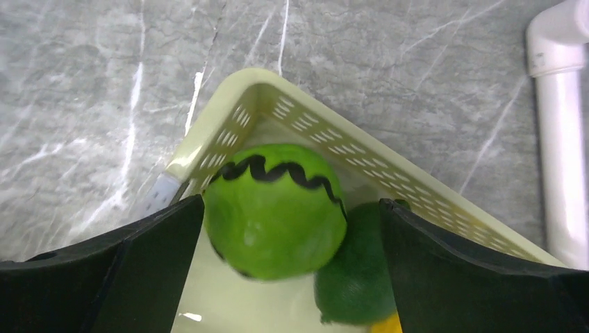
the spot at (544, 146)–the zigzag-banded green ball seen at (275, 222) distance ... 0.24 metres
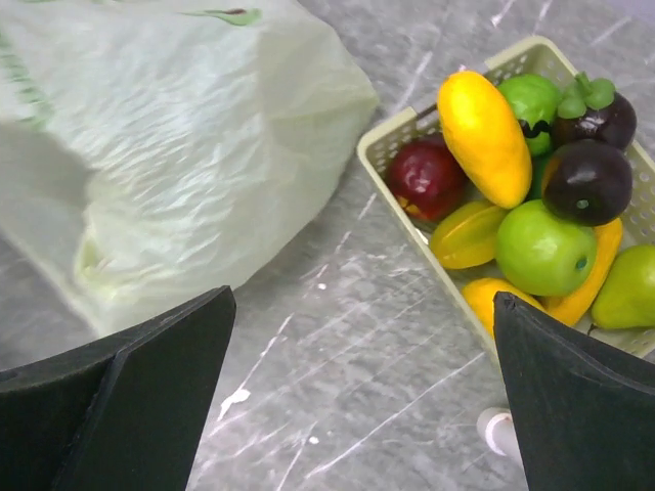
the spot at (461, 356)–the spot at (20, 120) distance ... 0.39 metres
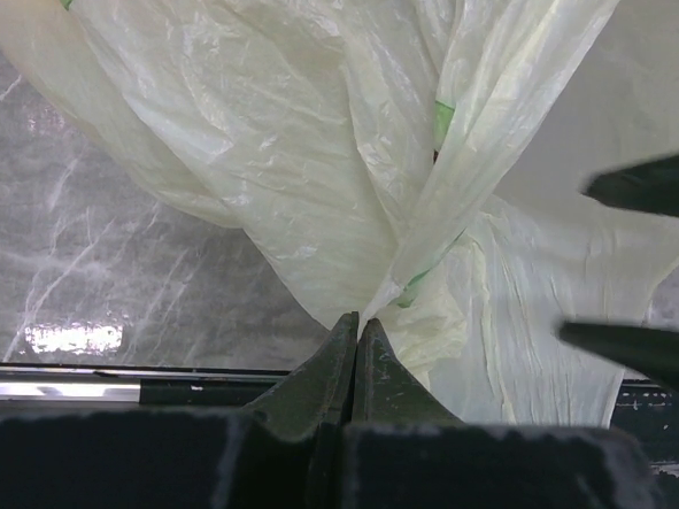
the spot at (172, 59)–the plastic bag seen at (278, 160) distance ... 0.05 metres
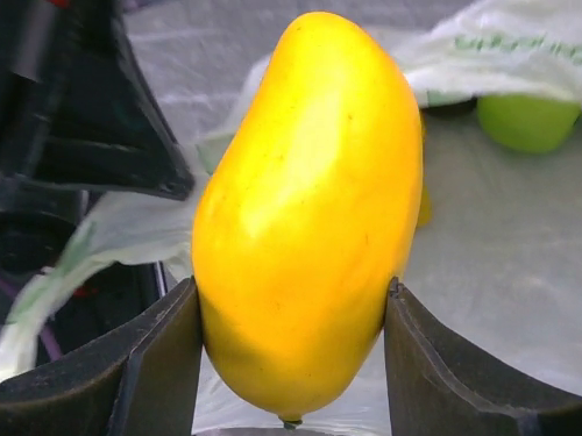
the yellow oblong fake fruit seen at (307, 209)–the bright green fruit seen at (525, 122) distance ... 0.28 metres
